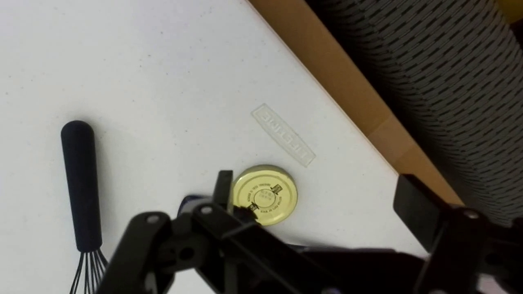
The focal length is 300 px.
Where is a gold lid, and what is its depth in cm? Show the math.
Location: (264, 189)
Edges: (252, 211), (283, 169)
Span in the image = √((283 - 252)² + (211 - 169)²) = 52 px
Physical span ≈ 5.3 cm
Distance from the camera = focal length × physical span / span in the image = 300 × 5.3 / 52 = 30.6 cm
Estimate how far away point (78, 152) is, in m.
0.25
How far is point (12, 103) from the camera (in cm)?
24.7
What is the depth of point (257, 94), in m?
0.26
